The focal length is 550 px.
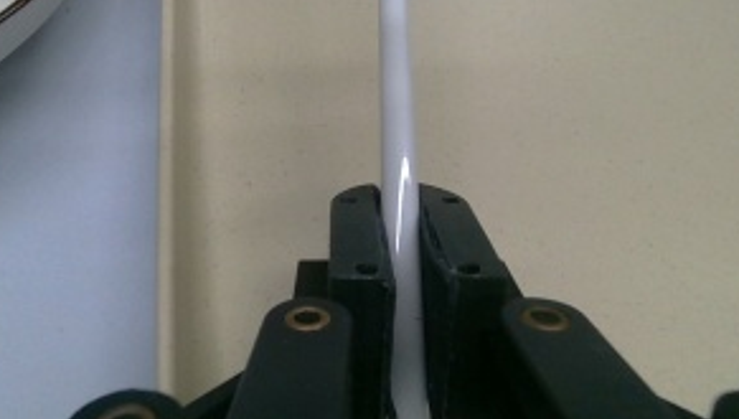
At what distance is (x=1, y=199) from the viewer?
11.2 centimetres

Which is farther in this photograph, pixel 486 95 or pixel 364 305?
pixel 486 95

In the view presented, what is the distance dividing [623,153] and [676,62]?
0.148ft

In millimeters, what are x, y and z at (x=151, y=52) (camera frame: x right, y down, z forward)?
(-57, -41, 139)

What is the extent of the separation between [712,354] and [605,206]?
38 millimetres

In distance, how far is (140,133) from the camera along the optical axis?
0.415 ft

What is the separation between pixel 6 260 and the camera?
0.349 ft

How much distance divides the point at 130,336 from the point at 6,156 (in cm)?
5.2

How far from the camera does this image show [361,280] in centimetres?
7.5

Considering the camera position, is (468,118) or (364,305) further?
(468,118)

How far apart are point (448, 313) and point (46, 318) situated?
0.077 m

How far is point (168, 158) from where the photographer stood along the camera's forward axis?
109mm

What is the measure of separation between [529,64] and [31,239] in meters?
0.132

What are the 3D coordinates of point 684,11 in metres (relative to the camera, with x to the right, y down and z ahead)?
(0.101, -0.064, 0.181)

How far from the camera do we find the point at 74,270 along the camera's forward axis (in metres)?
0.108

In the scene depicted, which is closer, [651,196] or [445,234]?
[445,234]

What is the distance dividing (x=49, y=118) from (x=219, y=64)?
0.042m

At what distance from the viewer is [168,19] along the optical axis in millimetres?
126

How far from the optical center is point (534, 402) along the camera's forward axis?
2.47 inches

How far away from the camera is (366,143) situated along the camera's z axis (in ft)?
0.435

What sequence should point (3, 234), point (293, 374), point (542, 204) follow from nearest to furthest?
point (293, 374), point (3, 234), point (542, 204)

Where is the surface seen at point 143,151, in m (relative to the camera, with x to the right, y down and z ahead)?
(-0.052, -0.013, 0.124)

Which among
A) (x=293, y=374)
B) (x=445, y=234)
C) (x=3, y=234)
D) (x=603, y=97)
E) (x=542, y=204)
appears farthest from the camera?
(x=603, y=97)
